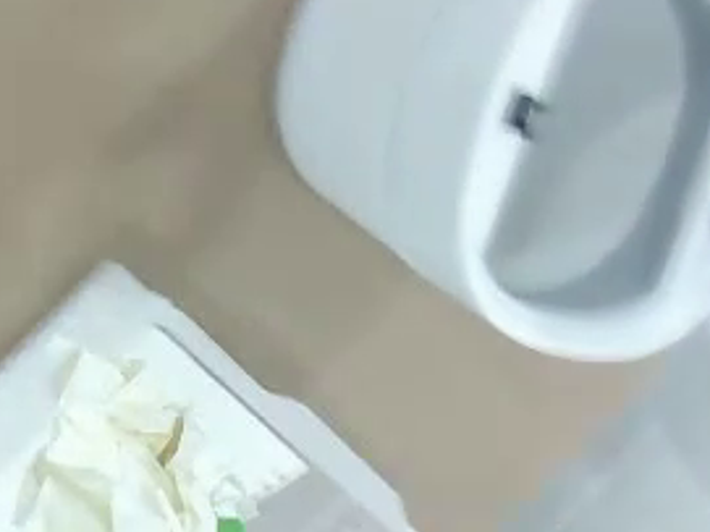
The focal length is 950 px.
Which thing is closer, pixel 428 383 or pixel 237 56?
pixel 237 56

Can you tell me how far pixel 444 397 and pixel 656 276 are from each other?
161mm

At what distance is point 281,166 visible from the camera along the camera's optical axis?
0.378 m

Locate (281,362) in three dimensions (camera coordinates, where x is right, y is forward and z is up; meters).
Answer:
(-0.032, 0.413, -0.042)

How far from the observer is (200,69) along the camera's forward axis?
34.8cm

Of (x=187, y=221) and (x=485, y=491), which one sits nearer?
(x=187, y=221)

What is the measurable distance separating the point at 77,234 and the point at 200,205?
49mm

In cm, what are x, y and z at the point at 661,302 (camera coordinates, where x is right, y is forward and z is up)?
(10.6, 31.7, -1.2)

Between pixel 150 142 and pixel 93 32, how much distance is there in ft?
0.157

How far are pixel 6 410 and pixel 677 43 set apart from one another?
287 mm

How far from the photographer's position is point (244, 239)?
1.256ft

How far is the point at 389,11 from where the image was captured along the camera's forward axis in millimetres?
299

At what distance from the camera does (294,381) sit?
420 millimetres

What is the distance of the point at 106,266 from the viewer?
1.175 feet

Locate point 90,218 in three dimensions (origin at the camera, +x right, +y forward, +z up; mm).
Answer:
(-99, 350, 18)

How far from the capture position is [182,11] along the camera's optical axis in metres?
0.336

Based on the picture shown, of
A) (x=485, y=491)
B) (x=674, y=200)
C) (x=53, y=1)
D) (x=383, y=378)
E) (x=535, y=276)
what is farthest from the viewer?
(x=485, y=491)

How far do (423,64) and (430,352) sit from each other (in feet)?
0.656

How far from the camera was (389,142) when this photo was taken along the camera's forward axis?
29.0 centimetres

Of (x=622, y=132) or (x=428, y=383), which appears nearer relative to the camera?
(x=622, y=132)

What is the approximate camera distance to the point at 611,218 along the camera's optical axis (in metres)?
0.369

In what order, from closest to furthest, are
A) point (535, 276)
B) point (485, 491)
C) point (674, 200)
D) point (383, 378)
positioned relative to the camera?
point (674, 200) < point (535, 276) < point (383, 378) < point (485, 491)

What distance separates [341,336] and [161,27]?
0.527 feet
